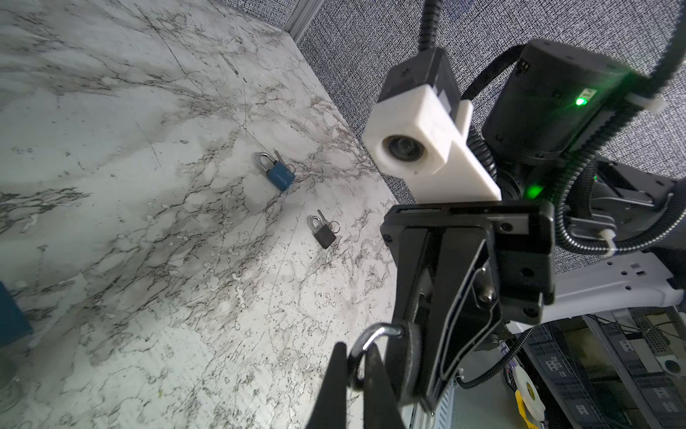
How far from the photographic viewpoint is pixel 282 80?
0.522m

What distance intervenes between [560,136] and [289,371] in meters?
0.305

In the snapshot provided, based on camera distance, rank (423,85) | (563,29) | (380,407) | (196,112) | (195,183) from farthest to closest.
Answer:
1. (563,29)
2. (196,112)
3. (195,183)
4. (423,85)
5. (380,407)

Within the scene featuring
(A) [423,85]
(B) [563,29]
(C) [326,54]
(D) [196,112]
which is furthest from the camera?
(C) [326,54]

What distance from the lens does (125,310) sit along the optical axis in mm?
191

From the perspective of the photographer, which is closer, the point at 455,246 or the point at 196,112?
the point at 455,246

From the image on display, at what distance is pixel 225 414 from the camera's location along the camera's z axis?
0.206 meters

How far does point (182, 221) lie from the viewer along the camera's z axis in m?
0.249

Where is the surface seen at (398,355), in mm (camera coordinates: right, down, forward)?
(21, 58, 110)

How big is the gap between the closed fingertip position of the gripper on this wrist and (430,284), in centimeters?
6.9

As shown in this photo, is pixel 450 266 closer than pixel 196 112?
Yes

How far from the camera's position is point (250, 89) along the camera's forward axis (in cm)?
42.6

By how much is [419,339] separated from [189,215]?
259 mm

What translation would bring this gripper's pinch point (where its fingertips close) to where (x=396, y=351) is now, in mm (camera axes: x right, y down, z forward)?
(21, 6, 18)

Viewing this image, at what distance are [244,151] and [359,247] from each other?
0.801ft

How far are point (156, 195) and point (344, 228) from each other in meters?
0.277

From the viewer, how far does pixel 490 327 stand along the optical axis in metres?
0.144

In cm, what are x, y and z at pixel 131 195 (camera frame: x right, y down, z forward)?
(-21.1, -2.2, 22.8)

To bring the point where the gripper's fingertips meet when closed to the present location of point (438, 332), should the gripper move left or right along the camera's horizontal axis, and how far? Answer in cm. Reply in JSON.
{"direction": "right", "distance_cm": 4.1}

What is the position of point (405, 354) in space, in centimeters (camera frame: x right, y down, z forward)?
(2.3, 5.7, 10.8)

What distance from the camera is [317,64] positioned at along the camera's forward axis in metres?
0.714

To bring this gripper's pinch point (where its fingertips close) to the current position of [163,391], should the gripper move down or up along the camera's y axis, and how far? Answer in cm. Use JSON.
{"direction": "down", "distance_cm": 7.3}

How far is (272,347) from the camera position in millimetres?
258

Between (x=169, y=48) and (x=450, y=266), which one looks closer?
(x=450, y=266)

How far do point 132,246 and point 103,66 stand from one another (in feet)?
0.659

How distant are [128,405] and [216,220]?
0.161 metres

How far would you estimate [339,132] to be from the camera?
0.602 meters
